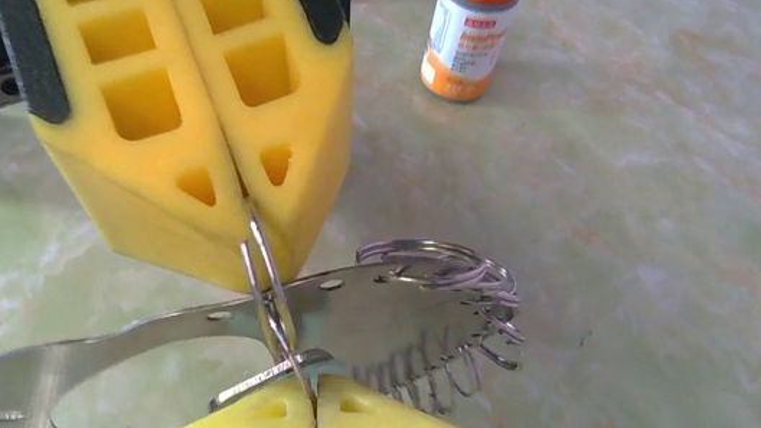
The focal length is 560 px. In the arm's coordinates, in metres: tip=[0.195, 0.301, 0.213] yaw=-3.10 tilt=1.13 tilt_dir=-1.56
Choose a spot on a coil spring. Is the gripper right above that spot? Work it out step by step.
Coil spring: pixel (466, 376)
Going straight down, the gripper lands: below the image
Offset right in the image ≈ 0.092 m
Offset up in the image ≈ 0.082 m
Image right, in the arm's axes = (cos(yaw), sin(yaw)) = (cos(-3.10), sin(-3.10)) = (-0.999, -0.042)
Image up, in the arm's axes = (-sin(yaw), cos(yaw)) = (0.042, -0.999)
Move = offset right * image right + offset up * image up = 0.092 * (-0.999, -0.042) + 0.082 * (0.042, -0.999) = (-0.088, -0.086) m
Target = tip + move = (0.195, 0.301) + (-0.088, -0.086) = (0.107, 0.215) m
Length of the move = sqrt((-0.088)^2 + (-0.086)^2) = 0.123 m
Lined up (within 0.02 m)? 0.123 >= 0.02, so no
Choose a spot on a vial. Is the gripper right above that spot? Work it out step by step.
Vial: pixel (474, 20)
Going straight down, the gripper lands: below the image
Offset right in the image ≈ 0.118 m
Offset up in the image ≈ 0.286 m
Image right, in the arm's axes = (cos(yaw), sin(yaw)) = (cos(-3.10), sin(-3.10)) = (-0.999, -0.042)
Image up, in the arm's axes = (-sin(yaw), cos(yaw)) = (0.042, -0.999)
Move = offset right * image right + offset up * image up = 0.118 * (-0.999, -0.042) + 0.286 * (0.042, -0.999) = (-0.106, -0.291) m
Target = tip + move = (0.195, 0.301) + (-0.106, -0.291) = (0.089, 0.010) m
Length of the move = sqrt((-0.106)^2 + (-0.291)^2) = 0.310 m
Lined up (within 0.02 m)? 0.310 >= 0.02, so no
